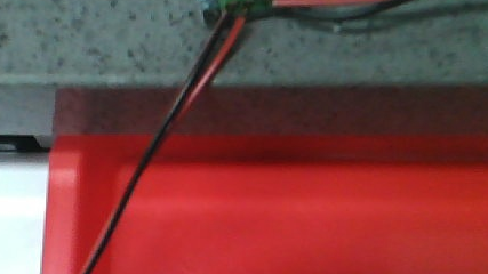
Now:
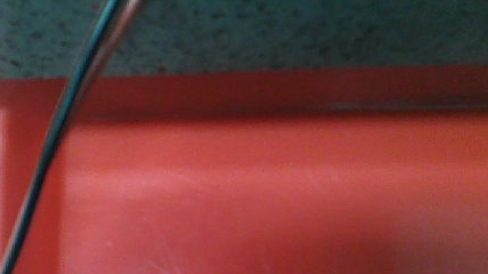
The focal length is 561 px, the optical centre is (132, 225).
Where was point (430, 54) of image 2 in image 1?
[378, 129]
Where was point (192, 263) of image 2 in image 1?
[212, 268]
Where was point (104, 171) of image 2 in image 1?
[147, 198]
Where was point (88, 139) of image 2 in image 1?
hidden
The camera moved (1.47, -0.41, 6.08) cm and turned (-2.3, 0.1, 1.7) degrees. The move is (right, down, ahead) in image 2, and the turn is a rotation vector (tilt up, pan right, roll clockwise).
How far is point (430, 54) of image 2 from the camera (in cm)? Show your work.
Same point in image 1: (378, 129)
Lens distortion: small
Without the rotation = (378, 129) rotated by (2.3, -0.1, -1.7) degrees = (375, 98)
Shift in x = 375 - 430 = -55 px
Pixels from centre = 375 - 132 = 243 px
Depth = (focal length × move right - pixels from centre × move ahead) / shift = (561 × 1.47 - 243 × 6.08) / (-55) = (824.67 - 1477.44) / (-55) = -652.77 / (-55) = 11.9 cm
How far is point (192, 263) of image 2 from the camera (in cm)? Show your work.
Same point in image 1: (212, 268)
Lens distortion: small
Without the rotation = (212, 268) rotated by (2.3, -0.1, -1.7) degrees = (212, 243)
Shift in x = 212 - 192 = 20 px
Pixels from centre = 212 - 132 = 80 px
Depth = (focal length × move right - pixels from centre × move ahead) / shift = (561 × 1.47 - 80 × 6.08) / 20 = (824.67 - 486.4) / 20 = 338.27 / 20 = 16.9 cm
